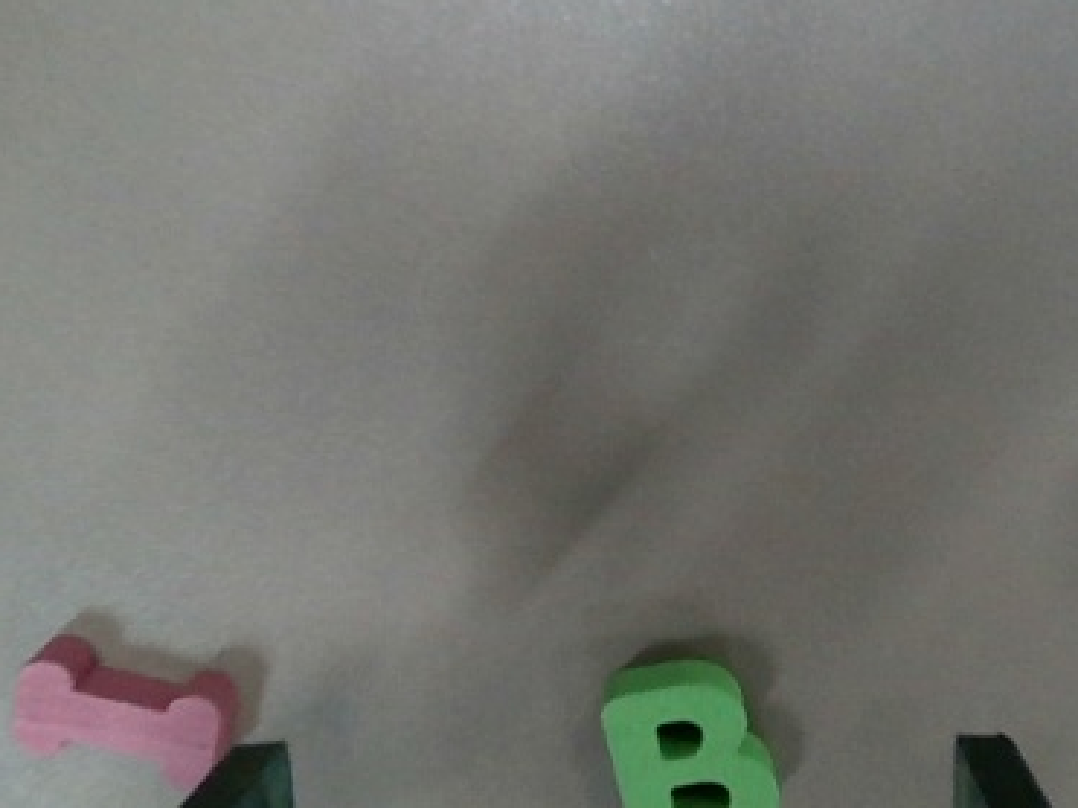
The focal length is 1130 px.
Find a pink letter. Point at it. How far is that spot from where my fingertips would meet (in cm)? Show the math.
Where the fingertips would meet: pixel (626, 757), depth ≈ 16.4 cm
Pink letter: pixel (132, 704), depth ≈ 17.5 cm
Forward = object depth - fingertip depth = 17.5 - 16.4 = 1.1 cm
Right of the fingertips ≈ -7.8 cm
Down from the fingertips ≈ -0.4 cm
Straight-line distance = √(forward² + right² + down²) = √(1.1² + (-7.8)² + (-0.4)²) = 7.9 cm
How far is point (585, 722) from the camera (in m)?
0.186
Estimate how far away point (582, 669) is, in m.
0.184
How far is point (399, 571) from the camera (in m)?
0.179
